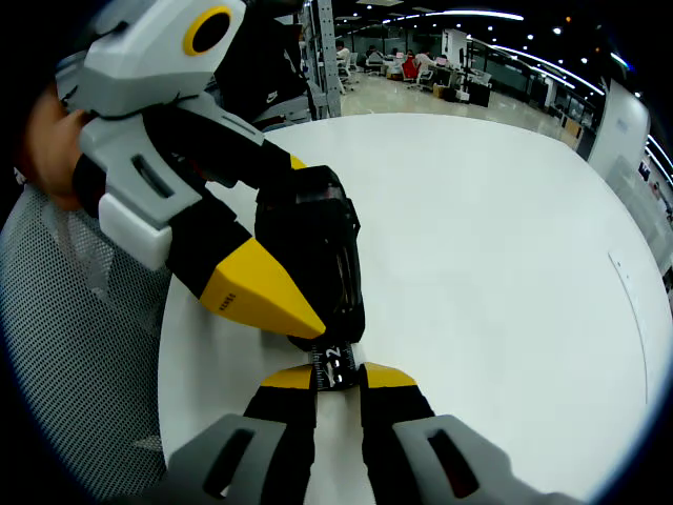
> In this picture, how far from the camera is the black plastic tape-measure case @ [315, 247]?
9.0 cm.
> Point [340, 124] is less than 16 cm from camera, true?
No.
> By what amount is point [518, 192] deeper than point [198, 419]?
11.8 cm.
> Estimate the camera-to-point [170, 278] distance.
18.7 cm.
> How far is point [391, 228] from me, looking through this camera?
18.9 cm.
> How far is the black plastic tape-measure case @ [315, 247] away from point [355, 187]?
15.9 cm.
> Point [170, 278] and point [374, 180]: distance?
25.0 cm.
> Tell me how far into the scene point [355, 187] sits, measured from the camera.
22.9 cm.
